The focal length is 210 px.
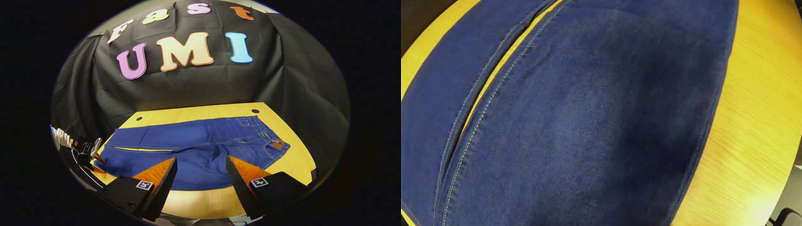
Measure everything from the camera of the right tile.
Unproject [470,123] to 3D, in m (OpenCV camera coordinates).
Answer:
(-0.128, 0.004, 0.168)

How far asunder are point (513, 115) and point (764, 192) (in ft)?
0.753

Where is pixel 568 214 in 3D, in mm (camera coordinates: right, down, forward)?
(-27, 84, 132)

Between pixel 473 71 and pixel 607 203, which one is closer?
pixel 607 203

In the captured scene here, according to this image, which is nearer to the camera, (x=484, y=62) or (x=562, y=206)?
(x=562, y=206)

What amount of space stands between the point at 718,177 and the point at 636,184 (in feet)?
0.214

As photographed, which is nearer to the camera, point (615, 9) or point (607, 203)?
point (607, 203)

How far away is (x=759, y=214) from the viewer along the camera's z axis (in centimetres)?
11.2

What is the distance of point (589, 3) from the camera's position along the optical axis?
0.197 m

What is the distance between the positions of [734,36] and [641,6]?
101 millimetres

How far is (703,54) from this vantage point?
159 mm

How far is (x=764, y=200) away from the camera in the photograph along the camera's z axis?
0.115 m

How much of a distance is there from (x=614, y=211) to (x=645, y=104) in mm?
94

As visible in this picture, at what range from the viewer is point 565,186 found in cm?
13.9

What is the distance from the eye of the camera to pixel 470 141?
0.531 feet

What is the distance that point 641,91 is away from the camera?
6.09 inches

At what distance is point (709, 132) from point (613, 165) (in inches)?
3.10

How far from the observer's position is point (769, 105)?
0.142 meters

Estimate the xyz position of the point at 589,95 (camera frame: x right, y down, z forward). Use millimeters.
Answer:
(-10, -15, 159)

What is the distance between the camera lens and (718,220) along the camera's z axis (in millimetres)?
117

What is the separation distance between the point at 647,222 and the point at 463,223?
0.583ft
